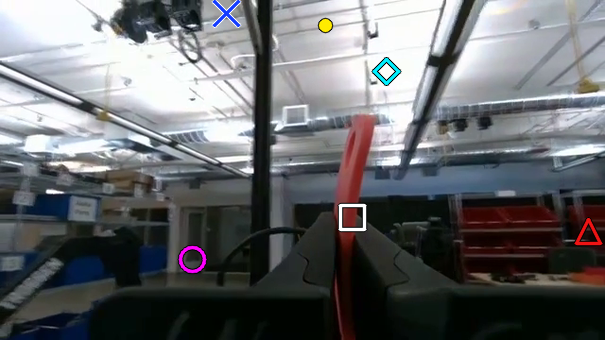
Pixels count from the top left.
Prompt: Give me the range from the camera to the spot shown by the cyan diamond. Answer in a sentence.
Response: As far as I can tell, the spot shown by the cyan diamond is 3.33 meters from the camera.

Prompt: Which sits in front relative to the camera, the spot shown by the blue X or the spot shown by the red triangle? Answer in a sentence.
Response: Comparing how far the spot shown by the blue X and the spot shown by the red triangle are from the camera, the nearer is the spot shown by the blue X.

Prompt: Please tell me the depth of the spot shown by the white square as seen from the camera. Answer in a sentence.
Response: The distance from the camera to the spot shown by the white square is 0.08 meters.

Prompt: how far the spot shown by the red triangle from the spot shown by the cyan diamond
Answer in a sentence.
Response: distance from the spot shown by the red triangle to the spot shown by the cyan diamond is roughly 2.90 meters

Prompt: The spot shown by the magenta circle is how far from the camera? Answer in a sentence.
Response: The scene depth at the spot shown by the magenta circle is 4.82 meters.

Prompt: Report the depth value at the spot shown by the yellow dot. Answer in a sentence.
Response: The scene depth at the spot shown by the yellow dot is 2.78 meters.

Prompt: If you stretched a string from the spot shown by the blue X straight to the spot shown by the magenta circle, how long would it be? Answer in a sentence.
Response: Between the spot shown by the blue X and the spot shown by the magenta circle, the distance is 3.66 meters.

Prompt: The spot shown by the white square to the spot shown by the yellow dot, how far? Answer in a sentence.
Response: The segment joining the spot shown by the white square and the spot shown by the yellow dot has a length of 3.02 meters.

